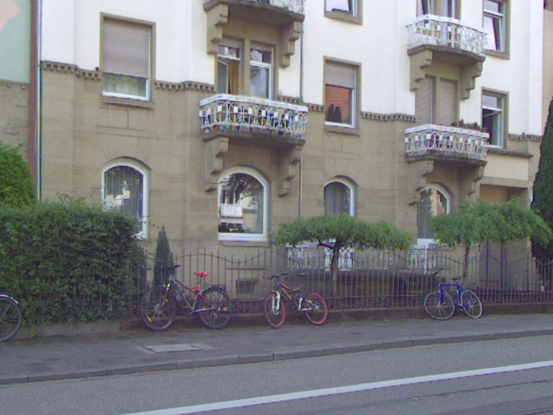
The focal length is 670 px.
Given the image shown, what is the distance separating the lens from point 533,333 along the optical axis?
13.1 m

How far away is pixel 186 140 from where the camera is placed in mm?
18472

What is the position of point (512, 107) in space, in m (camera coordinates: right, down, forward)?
(8.98, -3.65, 27.16)

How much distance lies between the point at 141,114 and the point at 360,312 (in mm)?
8059

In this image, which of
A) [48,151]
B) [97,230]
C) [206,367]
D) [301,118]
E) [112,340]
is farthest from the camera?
[301,118]

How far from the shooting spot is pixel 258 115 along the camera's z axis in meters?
18.8

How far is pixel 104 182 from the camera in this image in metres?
18.1

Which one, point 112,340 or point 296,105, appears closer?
point 112,340

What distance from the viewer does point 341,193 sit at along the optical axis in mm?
22907

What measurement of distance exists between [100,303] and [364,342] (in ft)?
14.6

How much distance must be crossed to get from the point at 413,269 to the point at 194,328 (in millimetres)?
10345

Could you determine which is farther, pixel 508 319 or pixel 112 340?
pixel 508 319

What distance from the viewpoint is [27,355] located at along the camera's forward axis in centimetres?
859

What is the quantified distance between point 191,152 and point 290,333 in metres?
8.43

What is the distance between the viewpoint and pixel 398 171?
2301 centimetres

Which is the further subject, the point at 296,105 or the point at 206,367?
the point at 296,105

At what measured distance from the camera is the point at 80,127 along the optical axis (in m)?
17.1

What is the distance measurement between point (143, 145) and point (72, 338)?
28.6 ft

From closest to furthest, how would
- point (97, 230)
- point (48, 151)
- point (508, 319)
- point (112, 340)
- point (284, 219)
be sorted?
point (112, 340) < point (97, 230) < point (508, 319) < point (48, 151) < point (284, 219)

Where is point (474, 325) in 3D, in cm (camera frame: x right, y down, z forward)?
(385, 223, 1349)

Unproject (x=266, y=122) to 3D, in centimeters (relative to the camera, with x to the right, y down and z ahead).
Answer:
(-32, -224, 1871)

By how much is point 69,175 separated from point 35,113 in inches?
66.3

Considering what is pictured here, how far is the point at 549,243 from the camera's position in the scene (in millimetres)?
19486
